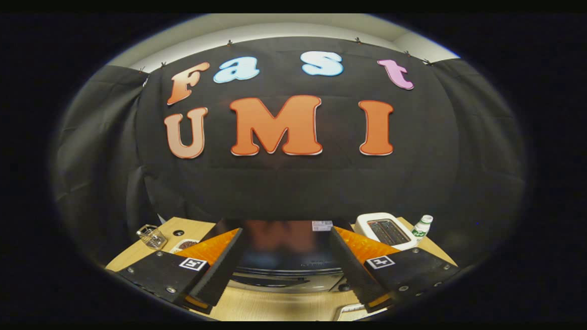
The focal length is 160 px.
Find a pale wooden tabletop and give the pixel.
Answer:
(284, 306)

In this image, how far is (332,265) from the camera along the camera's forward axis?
22.4cm

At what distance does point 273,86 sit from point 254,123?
0.171 metres

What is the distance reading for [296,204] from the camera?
62.0 cm

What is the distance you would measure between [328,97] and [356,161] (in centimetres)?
28.1

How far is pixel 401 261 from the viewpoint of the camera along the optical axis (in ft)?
0.219

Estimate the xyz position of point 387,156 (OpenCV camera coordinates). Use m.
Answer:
(0.359, -0.043, 0.561)

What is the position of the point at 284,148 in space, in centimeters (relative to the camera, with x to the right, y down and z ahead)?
(-3.1, -6.5, 57.0)

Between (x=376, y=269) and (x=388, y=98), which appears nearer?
(x=376, y=269)

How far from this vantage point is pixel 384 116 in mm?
529

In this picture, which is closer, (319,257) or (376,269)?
(376,269)

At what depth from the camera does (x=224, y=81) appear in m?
0.533

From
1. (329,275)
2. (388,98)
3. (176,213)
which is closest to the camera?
(329,275)

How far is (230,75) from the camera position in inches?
20.70

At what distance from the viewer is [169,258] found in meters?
0.065

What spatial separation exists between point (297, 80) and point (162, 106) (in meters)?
0.673

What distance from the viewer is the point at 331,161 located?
22.57 inches

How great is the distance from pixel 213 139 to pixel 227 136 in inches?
2.52
